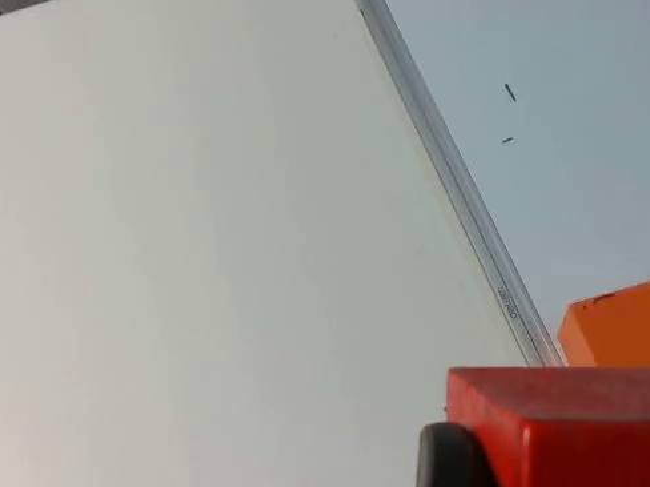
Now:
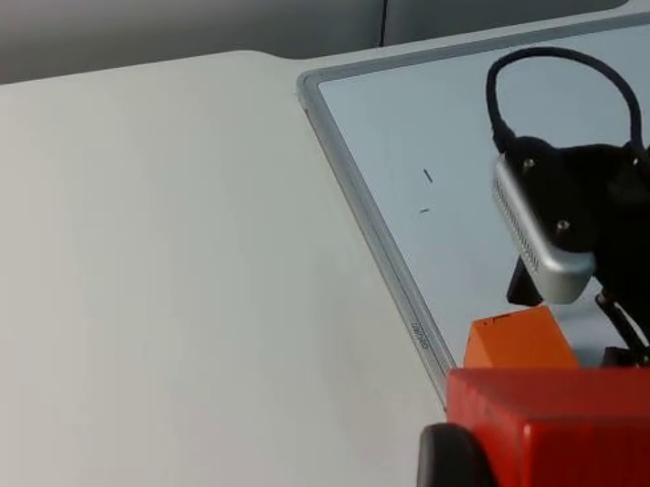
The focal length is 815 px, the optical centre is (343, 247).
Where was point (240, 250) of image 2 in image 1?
[300, 205]
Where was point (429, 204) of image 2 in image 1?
[512, 129]
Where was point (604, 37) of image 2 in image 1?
out of view
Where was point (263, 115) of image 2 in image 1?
[312, 22]
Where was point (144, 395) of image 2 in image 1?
[214, 388]
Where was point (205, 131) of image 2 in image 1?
[249, 50]
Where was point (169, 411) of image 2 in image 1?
[242, 405]
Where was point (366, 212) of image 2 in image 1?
[439, 145]
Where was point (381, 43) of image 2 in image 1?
out of view
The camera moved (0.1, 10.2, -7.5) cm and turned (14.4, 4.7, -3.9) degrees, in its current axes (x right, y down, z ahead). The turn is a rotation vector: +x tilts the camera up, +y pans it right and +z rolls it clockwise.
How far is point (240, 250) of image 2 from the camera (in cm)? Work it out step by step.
Match in image 1: (300, 205)
Lens distortion: small
Without the rotation = (300, 205) rotated by (-14.4, -4.7, 3.9) degrees = (227, 407)
Parallax in y = 407 - 250 = 157 px
Pixels from centre = 407 - 247 = 160 px
Depth = (focal length * move down - pixels from centre * move ahead) / parallax = (815 * 10.2 - 160 * (-7.5)) / 157 = (8313 - (-1200)) / 157 = 9513 / 157 = 60.6 cm
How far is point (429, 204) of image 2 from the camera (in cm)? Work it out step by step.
Match in image 1: (512, 129)
Lens distortion: small
Without the rotation = (512, 129) rotated by (-14.4, -4.7, 3.9) degrees = (443, 344)
Parallax in y = 344 - 204 = 140 px
Pixels from centre = 344 - 247 = 97 px
Depth = (focal length * move down - pixels from centre * move ahead) / parallax = (815 * 10.2 - 97 * (-7.5)) / 140 = (8313 - (-727.5)) / 140 = 9040.5 / 140 = 64.6 cm
